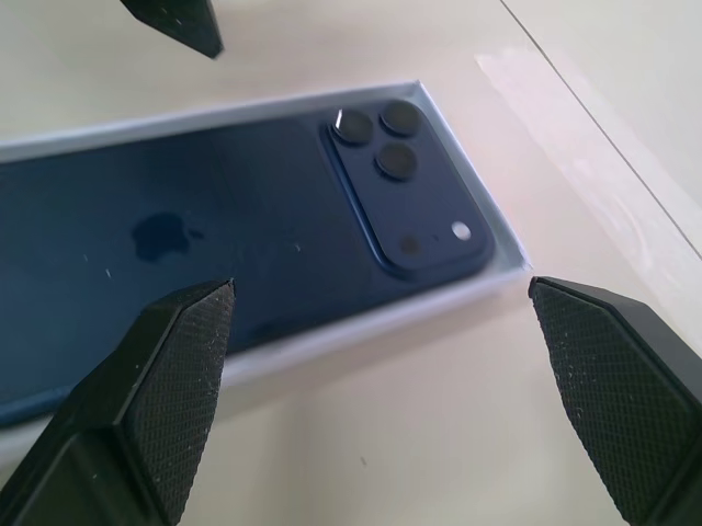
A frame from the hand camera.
Which is further into the scene, the surface at (646, 179) or the surface at (551, 309)?
The surface at (646, 179).
What's the depth of the surface at (374, 302) in this frame, in millimetres?
About 144 millimetres.
depth from camera for the surface at (372, 456)
Give it in millimetres.
About 126 millimetres.
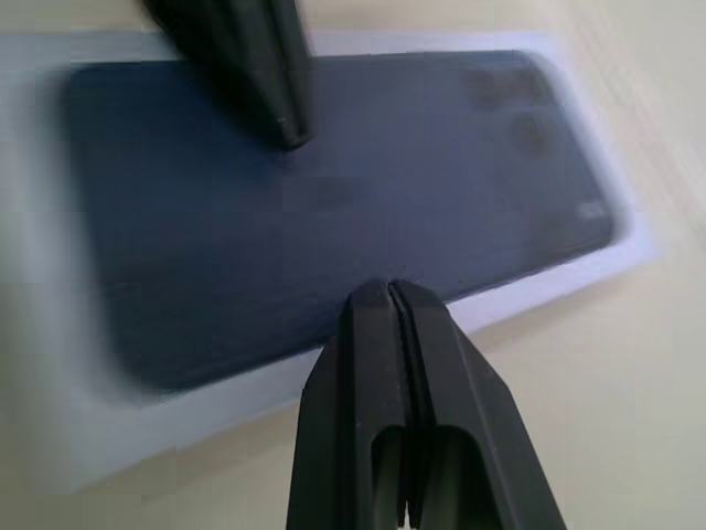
Which is further into the scene, the surface at (305, 318) or the surface at (492, 101)?
The surface at (492, 101).
What's the depth of the surface at (293, 337) in this frame, in millimetres?
About 92 millimetres.
depth from camera for the surface at (517, 144)
Give it in millimetres.
About 139 millimetres.
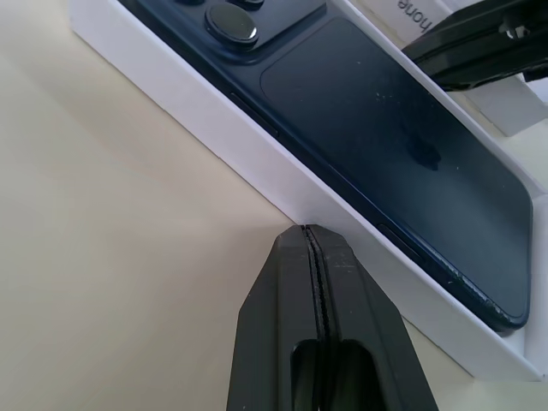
What's the depth of the surface at (327, 116) in this frame, in millimetres?
About 96 millimetres.
depth from camera for the surface at (37, 241)
Give it in millimetres.
About 77 millimetres.
